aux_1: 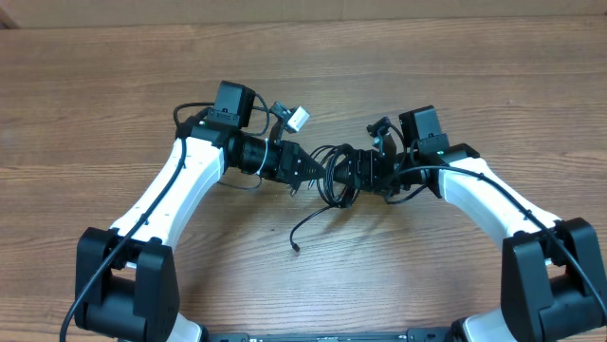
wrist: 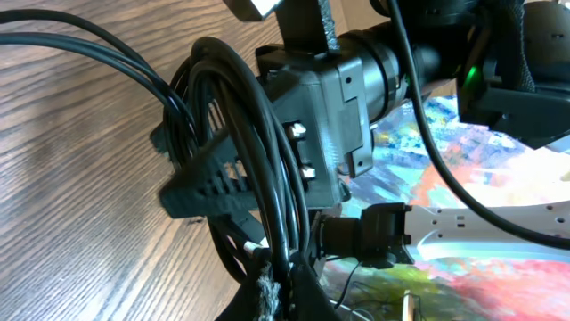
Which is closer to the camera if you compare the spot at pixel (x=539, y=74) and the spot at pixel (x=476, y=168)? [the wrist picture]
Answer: the spot at pixel (x=539, y=74)
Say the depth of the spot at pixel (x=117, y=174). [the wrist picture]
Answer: 228 millimeters
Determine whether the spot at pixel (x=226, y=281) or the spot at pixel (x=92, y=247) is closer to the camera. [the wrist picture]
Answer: the spot at pixel (x=92, y=247)
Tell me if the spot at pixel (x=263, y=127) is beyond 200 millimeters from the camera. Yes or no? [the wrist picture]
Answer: no
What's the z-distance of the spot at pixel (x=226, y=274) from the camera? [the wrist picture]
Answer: 328 millimeters
